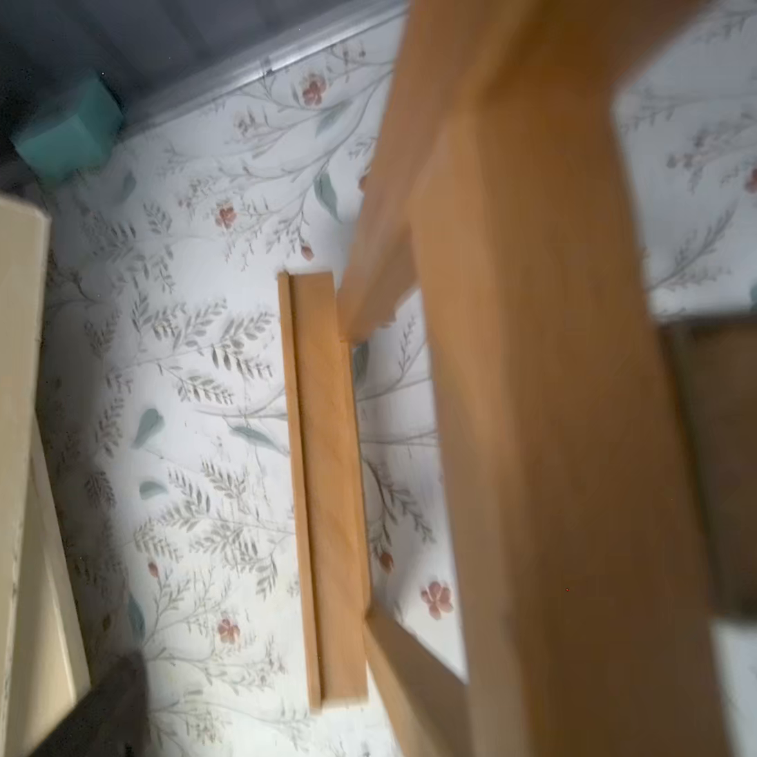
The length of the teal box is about 78mm.
